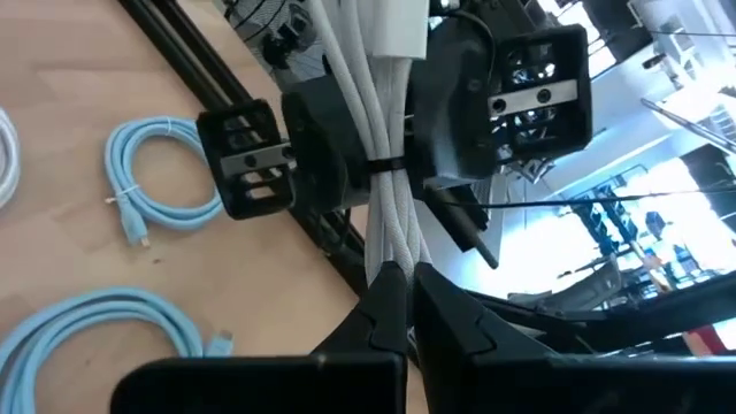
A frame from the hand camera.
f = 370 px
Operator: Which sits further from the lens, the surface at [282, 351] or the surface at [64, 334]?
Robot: the surface at [282, 351]
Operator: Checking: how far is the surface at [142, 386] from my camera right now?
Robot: 1.4 inches
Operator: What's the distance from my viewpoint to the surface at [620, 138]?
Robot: 186.3 inches
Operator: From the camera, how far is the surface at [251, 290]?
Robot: 16.1 inches
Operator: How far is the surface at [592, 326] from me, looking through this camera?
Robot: 17.3 inches
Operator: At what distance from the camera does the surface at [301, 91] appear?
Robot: 6.5 inches
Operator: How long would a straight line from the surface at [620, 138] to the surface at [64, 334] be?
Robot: 225.1 inches
